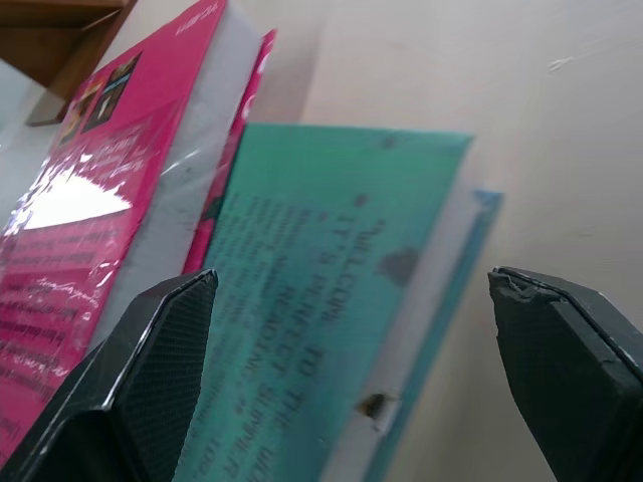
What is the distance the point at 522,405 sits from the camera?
0.266 feet

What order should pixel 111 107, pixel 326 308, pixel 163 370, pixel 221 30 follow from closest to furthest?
pixel 163 370
pixel 326 308
pixel 221 30
pixel 111 107

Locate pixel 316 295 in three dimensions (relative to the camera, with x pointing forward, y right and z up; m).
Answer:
(0.114, 0.000, -0.016)

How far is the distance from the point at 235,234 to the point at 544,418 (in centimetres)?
11.5

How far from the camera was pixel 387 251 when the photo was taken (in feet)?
0.348

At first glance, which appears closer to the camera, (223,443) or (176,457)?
(176,457)

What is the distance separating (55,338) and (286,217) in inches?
4.08

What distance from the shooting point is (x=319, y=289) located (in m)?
0.114

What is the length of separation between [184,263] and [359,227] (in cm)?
8.5

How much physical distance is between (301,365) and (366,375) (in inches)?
0.79

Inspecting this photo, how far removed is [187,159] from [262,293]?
0.239ft

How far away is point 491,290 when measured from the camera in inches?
3.87

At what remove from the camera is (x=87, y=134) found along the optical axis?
0.782ft

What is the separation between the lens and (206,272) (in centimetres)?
9.8

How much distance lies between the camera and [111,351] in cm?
6.4

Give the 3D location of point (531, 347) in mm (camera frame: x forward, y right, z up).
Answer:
(79, 43, -21)

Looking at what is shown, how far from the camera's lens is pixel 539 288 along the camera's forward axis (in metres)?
0.078

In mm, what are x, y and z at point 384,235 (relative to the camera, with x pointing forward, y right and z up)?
(108, 19, 2)

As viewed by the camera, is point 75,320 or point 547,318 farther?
point 75,320

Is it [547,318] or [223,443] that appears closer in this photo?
[547,318]

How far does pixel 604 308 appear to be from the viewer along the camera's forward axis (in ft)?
0.227

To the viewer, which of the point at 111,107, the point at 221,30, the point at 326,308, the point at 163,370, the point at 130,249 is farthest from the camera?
the point at 111,107
